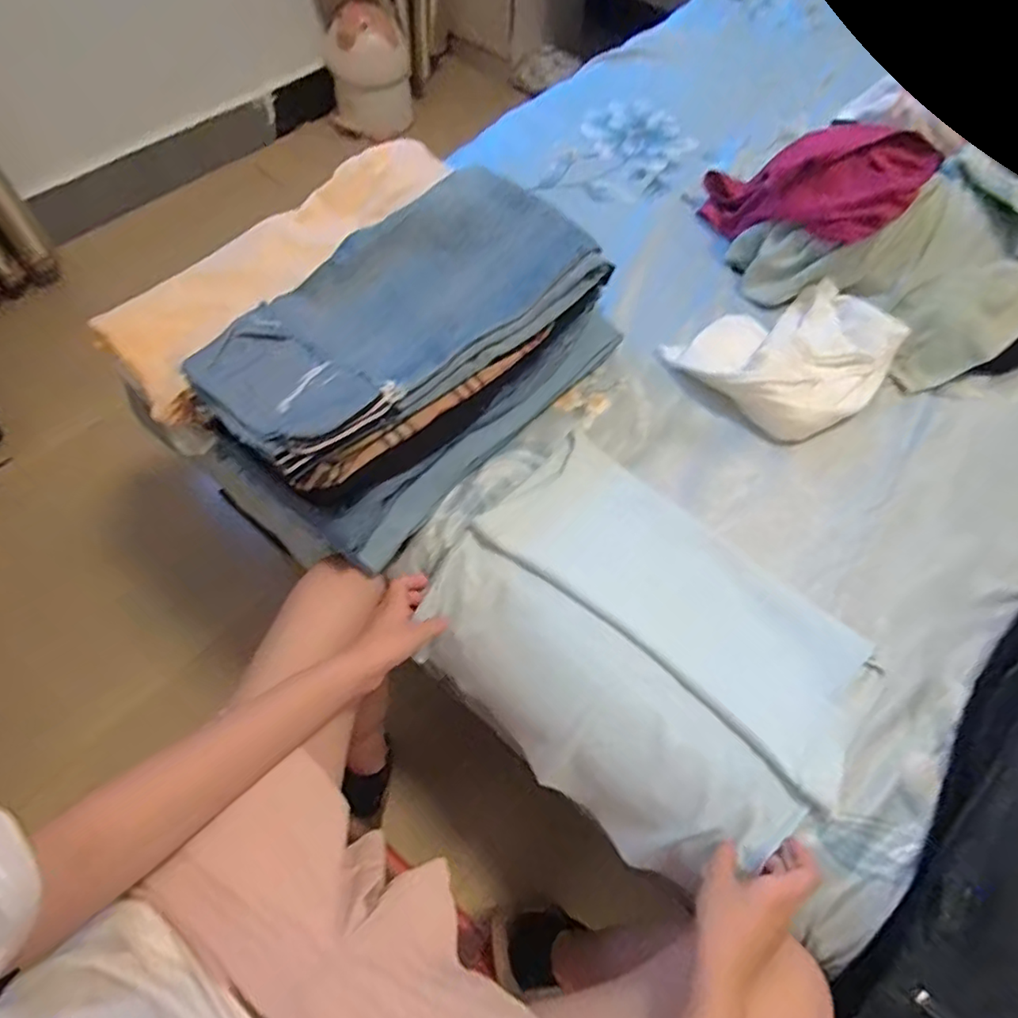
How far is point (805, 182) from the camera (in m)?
0.778
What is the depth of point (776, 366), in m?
0.743
